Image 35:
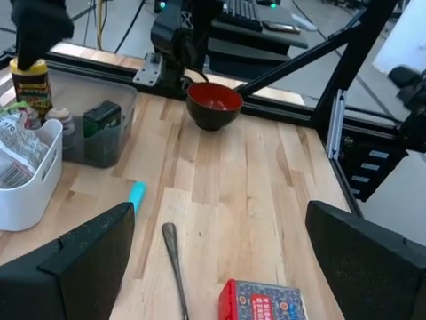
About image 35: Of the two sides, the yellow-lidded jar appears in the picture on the left.
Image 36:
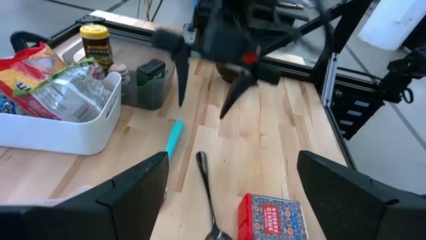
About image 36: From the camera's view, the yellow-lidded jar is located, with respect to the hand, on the left.
